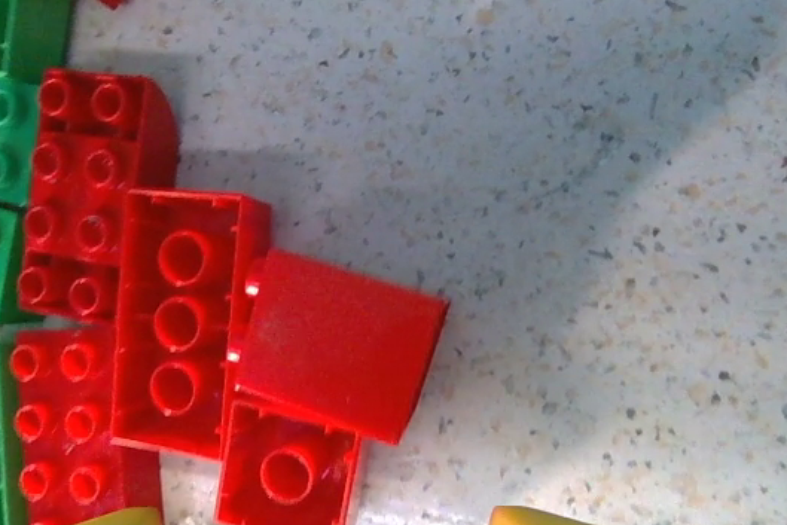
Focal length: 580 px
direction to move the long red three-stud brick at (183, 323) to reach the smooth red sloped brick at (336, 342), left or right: right
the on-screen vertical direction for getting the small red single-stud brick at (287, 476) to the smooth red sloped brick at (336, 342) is up
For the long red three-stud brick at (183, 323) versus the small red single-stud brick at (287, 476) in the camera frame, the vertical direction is up.
